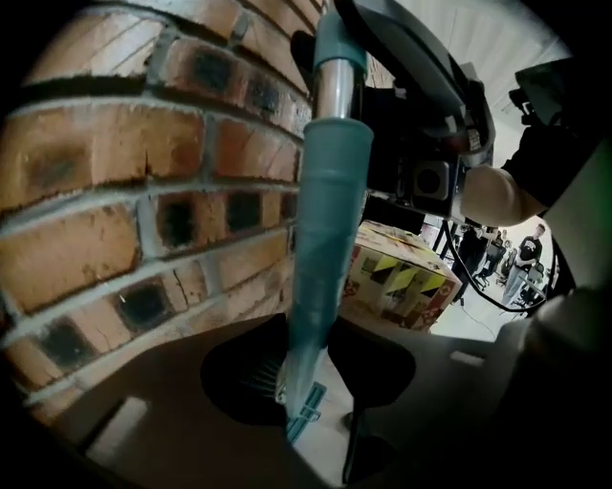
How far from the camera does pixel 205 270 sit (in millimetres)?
119

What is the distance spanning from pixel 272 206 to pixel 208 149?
97 millimetres

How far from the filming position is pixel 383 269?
16.25 inches

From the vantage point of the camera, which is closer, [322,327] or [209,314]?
[322,327]

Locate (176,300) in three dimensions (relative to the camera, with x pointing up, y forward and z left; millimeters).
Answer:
(-50, 98, 115)

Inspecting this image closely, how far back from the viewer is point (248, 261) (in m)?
0.167

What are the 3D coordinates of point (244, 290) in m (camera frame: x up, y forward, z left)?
(-0.062, 0.177, 0.080)

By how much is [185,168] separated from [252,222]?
0.086 metres

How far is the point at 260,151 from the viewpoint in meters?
0.127

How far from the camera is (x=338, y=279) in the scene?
0.232 ft

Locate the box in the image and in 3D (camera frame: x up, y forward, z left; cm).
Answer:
(397, 283), at (-12.3, 40.2, -29.0)

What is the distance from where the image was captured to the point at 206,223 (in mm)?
107

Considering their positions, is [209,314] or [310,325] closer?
[310,325]

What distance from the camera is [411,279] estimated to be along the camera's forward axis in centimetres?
37.7

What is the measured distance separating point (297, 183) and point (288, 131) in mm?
74

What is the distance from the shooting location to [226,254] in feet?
0.445

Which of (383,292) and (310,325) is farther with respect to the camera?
(383,292)

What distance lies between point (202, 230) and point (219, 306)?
0.306ft
